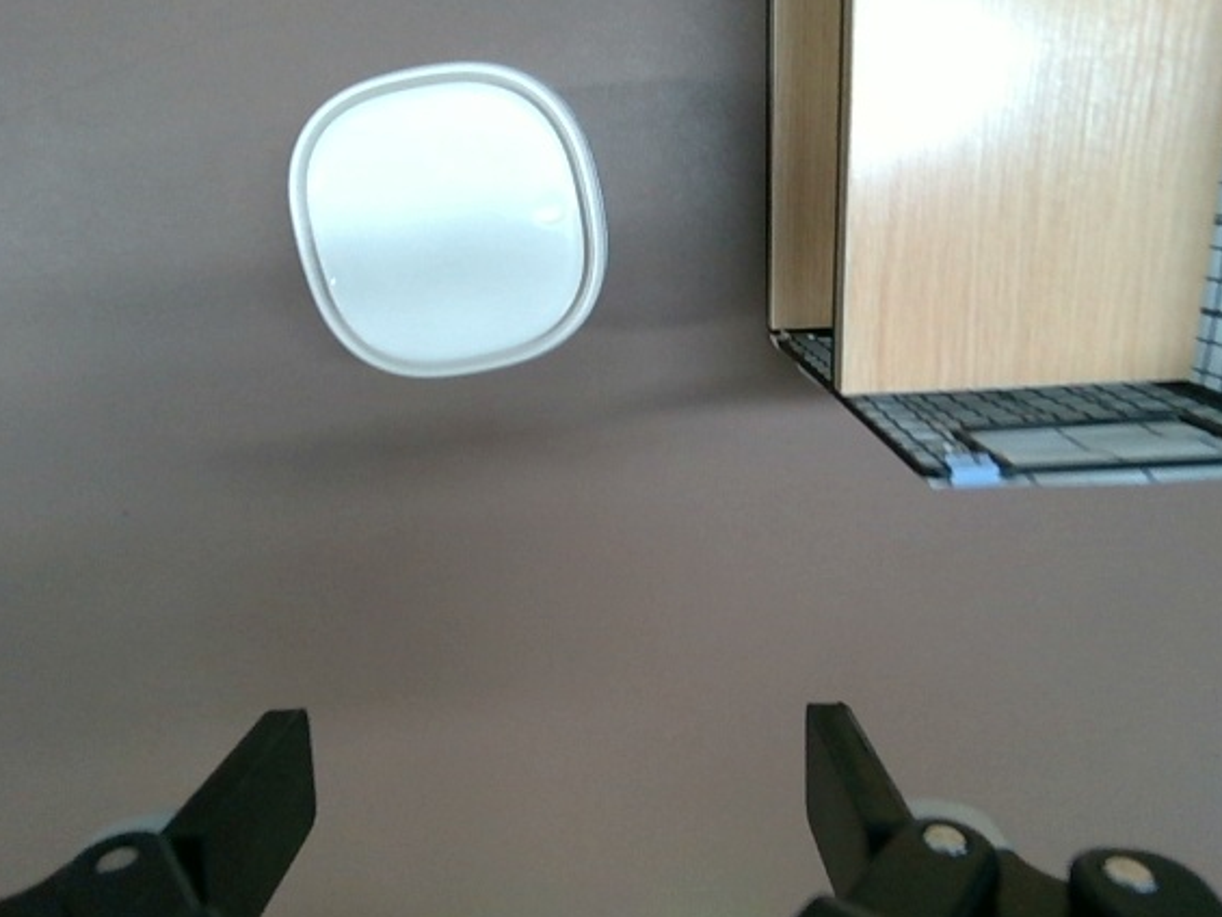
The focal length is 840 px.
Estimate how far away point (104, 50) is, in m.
0.462
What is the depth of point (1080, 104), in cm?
32.8
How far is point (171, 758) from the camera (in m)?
0.590
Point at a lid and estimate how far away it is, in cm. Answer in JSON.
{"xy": [448, 219], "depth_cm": 35.6}
